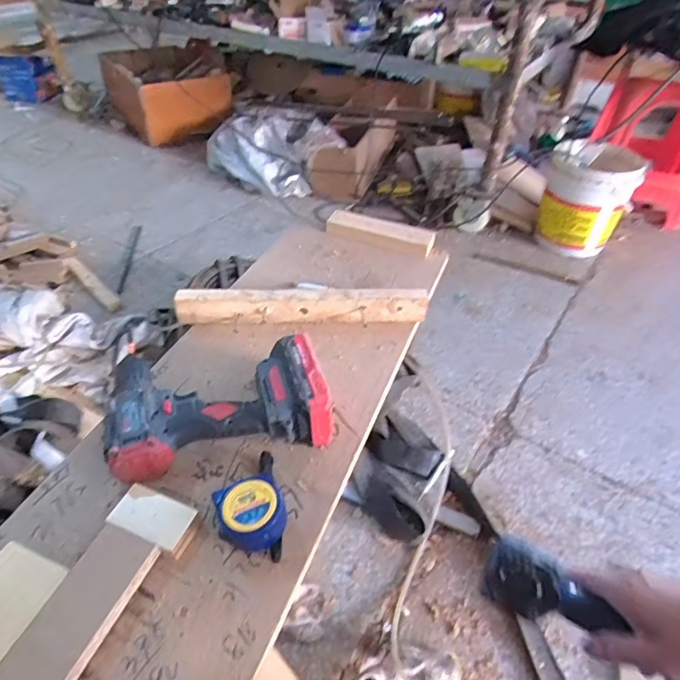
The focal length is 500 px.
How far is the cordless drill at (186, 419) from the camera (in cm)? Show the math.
Edges: (104, 424), (330, 393)
Actual size ≈ 25.0 cm
Size in the image = √((330 − 104)² + (424 − 393)²) = 228 px
Depth = focal length × actual size / size in the image = 500 × 25.0 / 228 = 54.8 cm
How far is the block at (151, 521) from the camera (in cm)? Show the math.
Edges: (119, 500), (192, 538)
Actual size ≈ 7.8 cm
Size in the image = √((192 − 119)² + (538 − 500)²) = 82 px
Depth = focal length × actual size / size in the image = 500 × 7.8 / 82 = 47.6 cm
